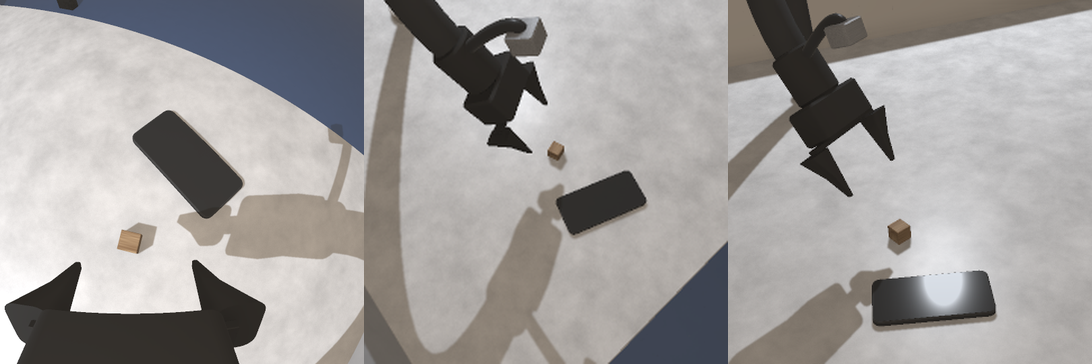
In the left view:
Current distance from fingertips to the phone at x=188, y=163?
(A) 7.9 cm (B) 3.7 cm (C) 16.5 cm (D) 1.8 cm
(C) 16.5 cm
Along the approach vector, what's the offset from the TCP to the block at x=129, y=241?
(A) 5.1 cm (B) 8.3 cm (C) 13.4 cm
(B) 8.3 cm
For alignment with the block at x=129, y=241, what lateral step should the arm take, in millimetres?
10 mm to the left
